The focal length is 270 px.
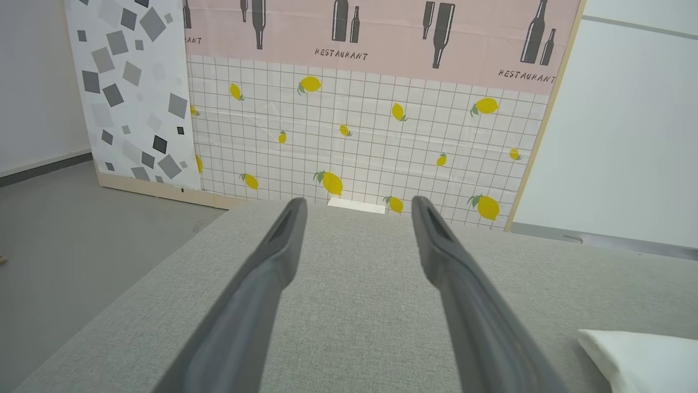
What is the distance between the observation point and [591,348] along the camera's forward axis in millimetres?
256

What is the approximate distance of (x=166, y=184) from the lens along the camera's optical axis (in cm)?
120.6

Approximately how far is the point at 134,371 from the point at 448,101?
0.962m

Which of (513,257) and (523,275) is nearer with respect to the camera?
(523,275)

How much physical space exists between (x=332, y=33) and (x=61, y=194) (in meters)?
1.479

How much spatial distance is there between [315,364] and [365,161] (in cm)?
81.7

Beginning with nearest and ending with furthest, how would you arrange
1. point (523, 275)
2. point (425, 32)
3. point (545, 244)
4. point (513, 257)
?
point (523, 275)
point (513, 257)
point (545, 244)
point (425, 32)

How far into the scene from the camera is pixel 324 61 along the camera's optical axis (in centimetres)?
90.6

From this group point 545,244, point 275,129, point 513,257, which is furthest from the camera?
point 275,129

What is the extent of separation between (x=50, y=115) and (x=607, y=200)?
2690 millimetres

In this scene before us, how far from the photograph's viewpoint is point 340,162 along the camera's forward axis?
3.385ft

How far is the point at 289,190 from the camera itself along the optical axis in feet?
3.639

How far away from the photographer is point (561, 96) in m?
0.960

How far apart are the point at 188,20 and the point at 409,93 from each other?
81.5 centimetres

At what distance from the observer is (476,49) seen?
0.827 m

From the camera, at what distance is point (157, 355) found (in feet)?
0.790

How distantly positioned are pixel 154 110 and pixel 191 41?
1.092 ft

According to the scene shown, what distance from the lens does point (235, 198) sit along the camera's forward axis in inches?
45.83

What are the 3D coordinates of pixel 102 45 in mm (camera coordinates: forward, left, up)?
(1000, 953, 549)

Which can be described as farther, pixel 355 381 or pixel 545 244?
pixel 545 244

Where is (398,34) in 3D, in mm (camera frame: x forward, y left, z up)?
(846, -164, 482)

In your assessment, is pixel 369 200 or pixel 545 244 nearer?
pixel 545 244

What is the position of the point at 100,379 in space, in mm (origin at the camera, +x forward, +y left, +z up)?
(217, 213, -168)
